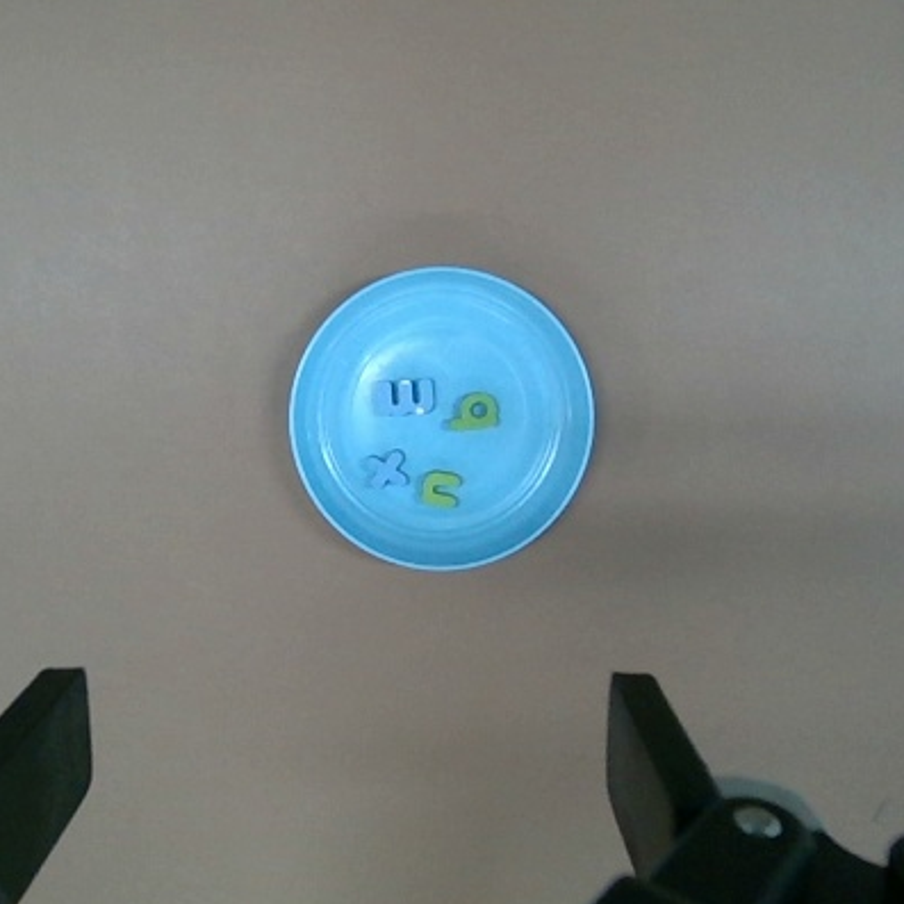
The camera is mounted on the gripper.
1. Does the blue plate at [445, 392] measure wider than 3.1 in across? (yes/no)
Yes
